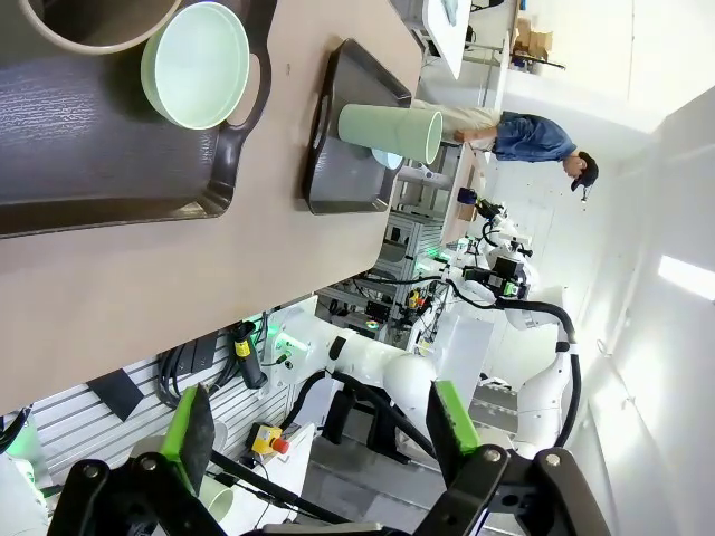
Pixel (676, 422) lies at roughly 184.7 centimeters from the camera.
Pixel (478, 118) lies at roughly 236.9 centimeters from the camera.
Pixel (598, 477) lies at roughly 262.5 centimeters from the camera.
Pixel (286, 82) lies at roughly 49.4 centimeters from the camera.
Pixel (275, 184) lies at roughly 55.4 centimeters from the camera.
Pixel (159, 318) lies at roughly 41.6 centimeters from the camera.
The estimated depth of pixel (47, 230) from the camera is 24.0 centimeters.
